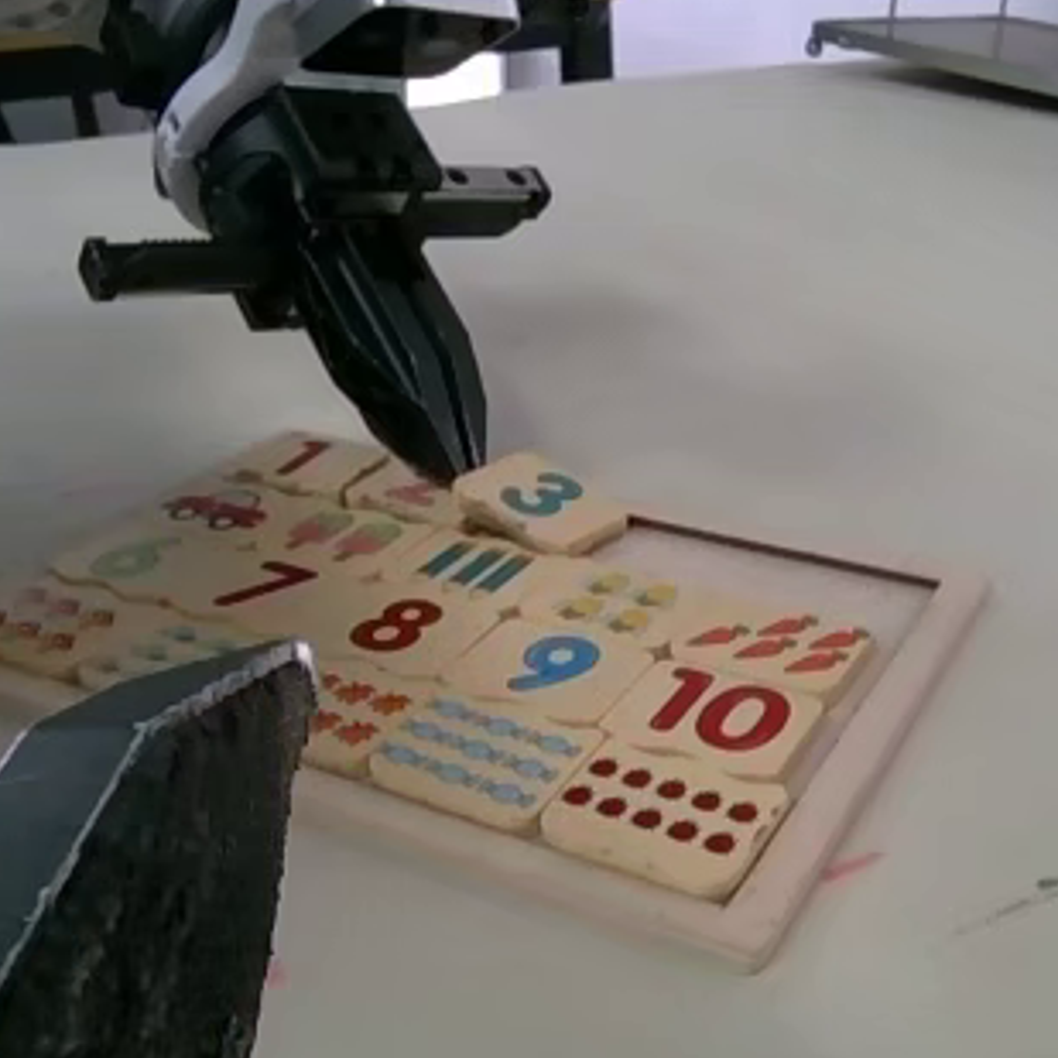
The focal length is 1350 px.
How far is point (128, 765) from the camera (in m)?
0.07
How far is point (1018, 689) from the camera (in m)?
0.26
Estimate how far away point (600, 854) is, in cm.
21.3
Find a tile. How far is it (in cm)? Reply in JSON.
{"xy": [683, 826], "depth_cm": 21.8}
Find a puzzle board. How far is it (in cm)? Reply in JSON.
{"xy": [491, 676], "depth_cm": 25.9}
